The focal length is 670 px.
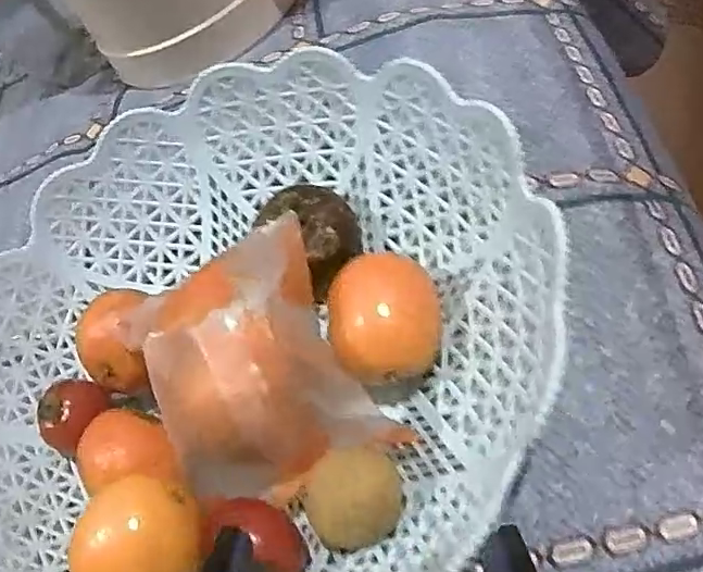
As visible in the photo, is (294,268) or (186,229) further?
(186,229)

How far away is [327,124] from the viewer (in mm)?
245

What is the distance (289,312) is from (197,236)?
0.099m

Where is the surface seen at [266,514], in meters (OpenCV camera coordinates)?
(-0.023, 0.062, 0.174)

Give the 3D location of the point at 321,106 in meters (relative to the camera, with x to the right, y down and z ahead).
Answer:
(-0.011, -0.067, 0.241)

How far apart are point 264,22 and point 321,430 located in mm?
262

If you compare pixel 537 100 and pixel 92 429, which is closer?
pixel 92 429

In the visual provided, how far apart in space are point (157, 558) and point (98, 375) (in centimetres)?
8.4

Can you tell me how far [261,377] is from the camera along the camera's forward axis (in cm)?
17.7

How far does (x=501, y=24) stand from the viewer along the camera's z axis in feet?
0.990

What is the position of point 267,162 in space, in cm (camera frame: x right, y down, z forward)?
(-3.2, -4.9, 25.8)

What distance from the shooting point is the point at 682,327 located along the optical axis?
20.0cm

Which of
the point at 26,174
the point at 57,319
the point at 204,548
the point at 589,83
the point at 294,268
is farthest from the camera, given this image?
the point at 26,174

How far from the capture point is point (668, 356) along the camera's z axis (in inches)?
7.61

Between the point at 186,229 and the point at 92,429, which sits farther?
the point at 186,229

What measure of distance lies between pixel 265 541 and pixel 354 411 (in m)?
0.043

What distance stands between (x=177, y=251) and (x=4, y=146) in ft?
0.723

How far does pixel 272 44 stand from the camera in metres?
0.341

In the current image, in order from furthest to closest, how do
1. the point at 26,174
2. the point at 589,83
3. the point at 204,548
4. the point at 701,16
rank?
1. the point at 701,16
2. the point at 26,174
3. the point at 589,83
4. the point at 204,548

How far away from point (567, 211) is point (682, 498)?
10.8 cm

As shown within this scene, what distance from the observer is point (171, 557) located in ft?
0.535

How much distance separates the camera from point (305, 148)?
0.823ft

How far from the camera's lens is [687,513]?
0.165m
